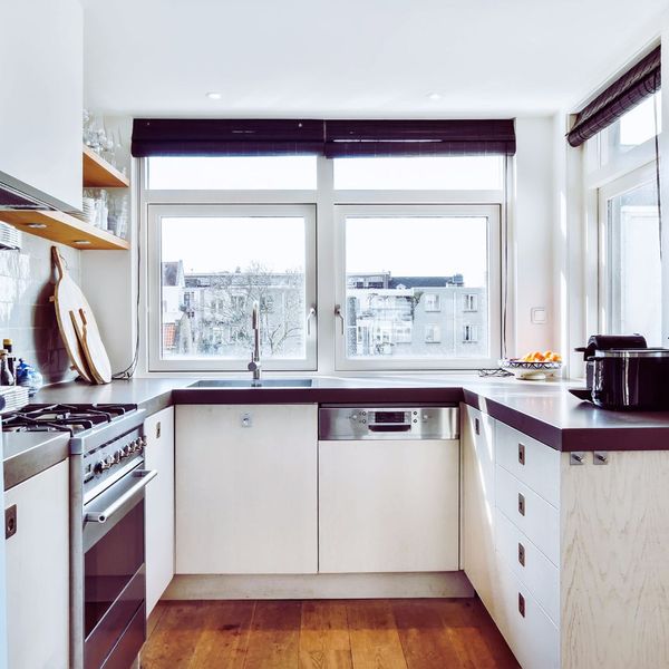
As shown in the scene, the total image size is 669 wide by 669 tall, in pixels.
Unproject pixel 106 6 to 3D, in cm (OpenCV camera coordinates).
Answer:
(-78, -112, 201)

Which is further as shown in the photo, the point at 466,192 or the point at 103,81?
the point at 466,192

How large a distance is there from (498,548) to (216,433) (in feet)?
3.92

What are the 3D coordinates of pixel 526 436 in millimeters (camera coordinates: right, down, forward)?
(576, 306, 1766)

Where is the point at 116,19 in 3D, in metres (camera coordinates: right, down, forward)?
(-0.77, -1.12, 2.10)

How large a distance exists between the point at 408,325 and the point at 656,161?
138 cm

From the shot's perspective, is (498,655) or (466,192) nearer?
(498,655)

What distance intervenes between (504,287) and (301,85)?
4.85 feet

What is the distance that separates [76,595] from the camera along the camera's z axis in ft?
4.74

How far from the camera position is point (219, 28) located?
2174 millimetres

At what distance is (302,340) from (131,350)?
2.94 ft

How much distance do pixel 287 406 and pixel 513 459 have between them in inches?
38.6

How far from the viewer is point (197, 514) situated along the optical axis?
2469 mm

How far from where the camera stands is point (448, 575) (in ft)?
8.39

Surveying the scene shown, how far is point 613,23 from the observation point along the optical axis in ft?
7.13

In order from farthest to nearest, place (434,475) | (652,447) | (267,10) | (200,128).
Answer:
(200,128), (434,475), (267,10), (652,447)

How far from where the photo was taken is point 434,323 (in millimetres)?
3191

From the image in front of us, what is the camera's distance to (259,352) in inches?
117

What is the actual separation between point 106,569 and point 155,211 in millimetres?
2029

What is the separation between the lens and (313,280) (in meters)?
3.18

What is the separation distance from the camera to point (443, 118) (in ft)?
10.1

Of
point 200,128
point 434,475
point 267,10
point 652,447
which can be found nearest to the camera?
point 652,447

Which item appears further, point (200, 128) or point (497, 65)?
point (200, 128)
